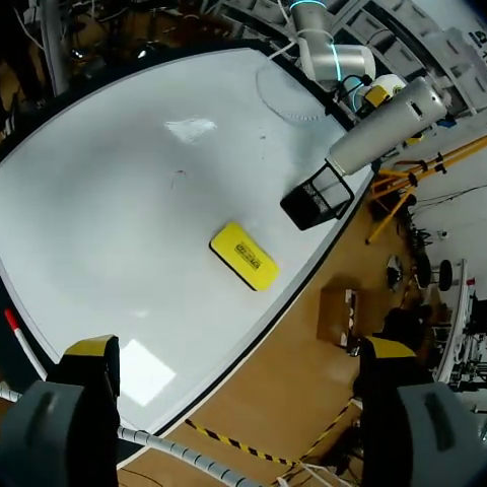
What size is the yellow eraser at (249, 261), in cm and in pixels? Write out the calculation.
Physical span ≈ 10.9 cm
Edge pixels: (220, 232), (271, 283)
Apparent span = sqrt((271 - 220)^2 + (283 - 232)^2) = 72 px
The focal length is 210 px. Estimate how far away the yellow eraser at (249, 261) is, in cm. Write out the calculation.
Depth = focal length * physical span / apparent span = 210 * 10.9 / 72 = 31.8 cm
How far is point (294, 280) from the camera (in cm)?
37.0
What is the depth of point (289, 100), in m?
0.469
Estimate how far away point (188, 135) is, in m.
0.348
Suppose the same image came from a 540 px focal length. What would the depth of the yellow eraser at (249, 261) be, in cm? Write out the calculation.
Depth = focal length * physical span / apparent span = 540 * 10.9 / 72 = 81.8 cm
